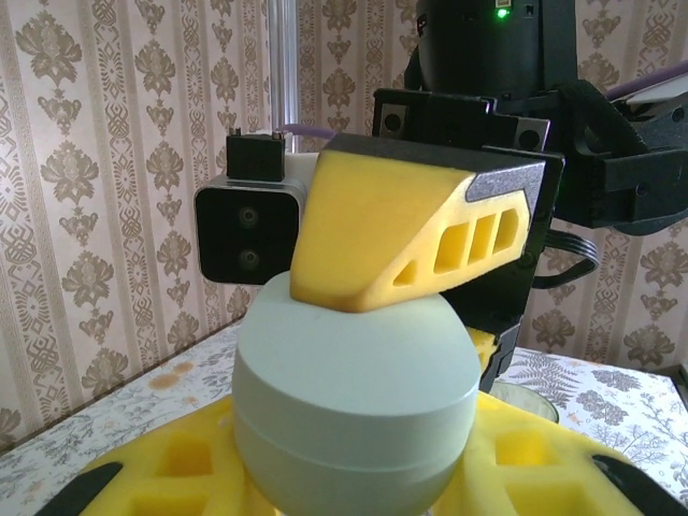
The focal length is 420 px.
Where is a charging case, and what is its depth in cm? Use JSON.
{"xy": [355, 403], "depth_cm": 5.6}
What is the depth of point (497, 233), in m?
0.099
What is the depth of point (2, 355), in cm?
45.7
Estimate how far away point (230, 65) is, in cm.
71.6
